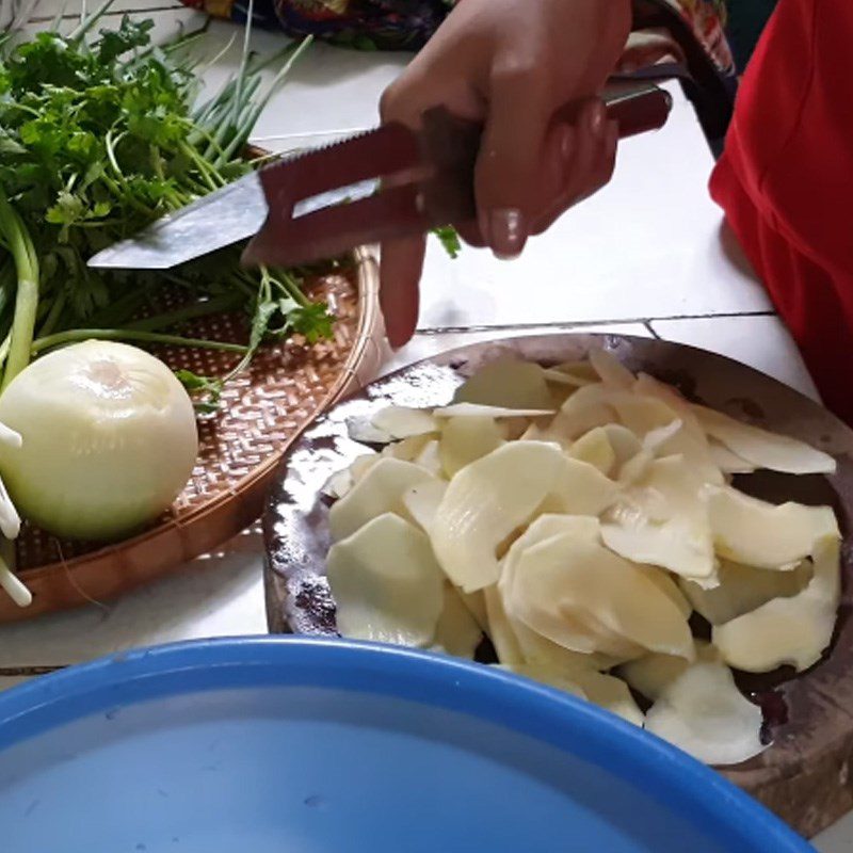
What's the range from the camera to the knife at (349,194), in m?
0.876 m
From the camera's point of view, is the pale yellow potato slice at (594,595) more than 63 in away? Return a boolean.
false
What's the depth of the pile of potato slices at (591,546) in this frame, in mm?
751 mm
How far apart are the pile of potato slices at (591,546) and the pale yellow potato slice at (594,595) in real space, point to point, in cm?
2.0 cm
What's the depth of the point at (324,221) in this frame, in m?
0.832 m
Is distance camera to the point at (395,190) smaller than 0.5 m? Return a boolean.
false
